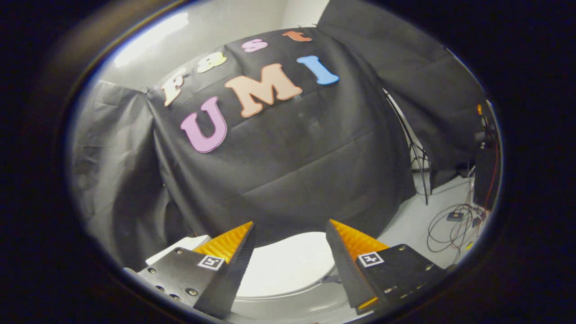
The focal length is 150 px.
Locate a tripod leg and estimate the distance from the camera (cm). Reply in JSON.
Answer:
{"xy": [416, 157], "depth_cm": 81.9}

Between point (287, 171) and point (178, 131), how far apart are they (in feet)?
2.501

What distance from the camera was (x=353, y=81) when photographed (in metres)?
0.692

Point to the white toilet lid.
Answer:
(290, 263)

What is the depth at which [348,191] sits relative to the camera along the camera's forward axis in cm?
71.8

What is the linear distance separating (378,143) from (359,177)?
0.248 meters

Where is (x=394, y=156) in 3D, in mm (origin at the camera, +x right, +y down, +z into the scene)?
(631, -77, 737)

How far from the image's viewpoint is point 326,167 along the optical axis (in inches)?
28.34

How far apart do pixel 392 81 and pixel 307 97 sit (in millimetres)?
611

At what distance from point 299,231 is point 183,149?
0.873m

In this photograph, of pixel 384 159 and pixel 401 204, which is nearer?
pixel 384 159

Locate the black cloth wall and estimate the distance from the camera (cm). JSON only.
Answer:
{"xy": [279, 171], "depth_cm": 72.4}

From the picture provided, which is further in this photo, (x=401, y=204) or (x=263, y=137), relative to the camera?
(x=401, y=204)

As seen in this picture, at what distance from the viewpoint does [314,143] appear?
0.721m

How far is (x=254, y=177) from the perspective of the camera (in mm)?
725

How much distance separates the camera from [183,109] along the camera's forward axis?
2.268 ft

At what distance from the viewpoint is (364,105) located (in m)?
0.698

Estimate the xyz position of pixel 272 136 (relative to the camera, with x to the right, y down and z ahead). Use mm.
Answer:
(-94, -179, 716)

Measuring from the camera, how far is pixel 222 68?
671 millimetres
